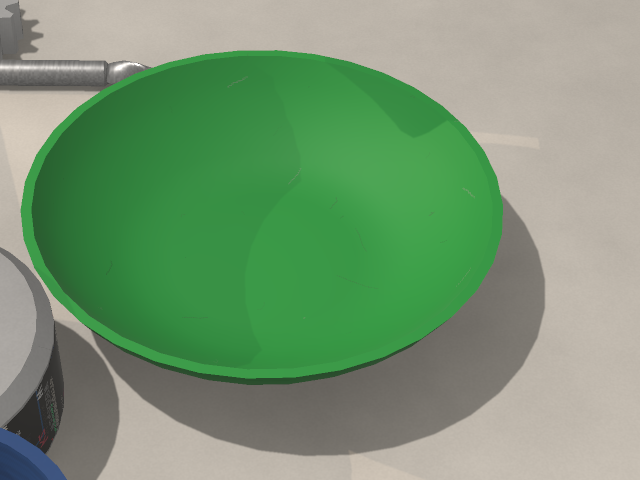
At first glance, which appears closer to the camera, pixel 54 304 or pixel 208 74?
pixel 54 304

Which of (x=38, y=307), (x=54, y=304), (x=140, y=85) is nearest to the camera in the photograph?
(x=38, y=307)

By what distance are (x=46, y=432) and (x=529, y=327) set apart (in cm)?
14.3

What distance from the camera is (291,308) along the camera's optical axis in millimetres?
391

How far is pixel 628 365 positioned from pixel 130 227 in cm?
15.4

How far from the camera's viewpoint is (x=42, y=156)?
39.5 centimetres

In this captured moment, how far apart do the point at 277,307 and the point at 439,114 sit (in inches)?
3.18

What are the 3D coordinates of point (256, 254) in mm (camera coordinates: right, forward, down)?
(-19, 406, 4)

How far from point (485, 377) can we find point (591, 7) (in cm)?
19.4

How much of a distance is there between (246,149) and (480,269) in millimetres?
102

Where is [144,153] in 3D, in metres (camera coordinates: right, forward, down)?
(-0.056, 0.424, -0.027)

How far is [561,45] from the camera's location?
0.495 m

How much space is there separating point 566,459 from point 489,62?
176 mm

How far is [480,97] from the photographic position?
0.471 m

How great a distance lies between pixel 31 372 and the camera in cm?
33.3

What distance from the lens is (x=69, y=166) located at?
40.3 cm

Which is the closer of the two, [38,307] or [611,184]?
[38,307]

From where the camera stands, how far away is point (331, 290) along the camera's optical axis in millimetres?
396

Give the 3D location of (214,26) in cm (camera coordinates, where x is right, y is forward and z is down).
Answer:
(-3.9, 49.6, -7.9)

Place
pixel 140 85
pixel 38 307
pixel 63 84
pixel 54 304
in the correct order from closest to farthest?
1. pixel 38 307
2. pixel 54 304
3. pixel 140 85
4. pixel 63 84

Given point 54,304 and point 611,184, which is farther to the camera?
point 611,184

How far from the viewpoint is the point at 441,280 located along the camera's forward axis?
386 mm

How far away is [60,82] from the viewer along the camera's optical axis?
46.3cm
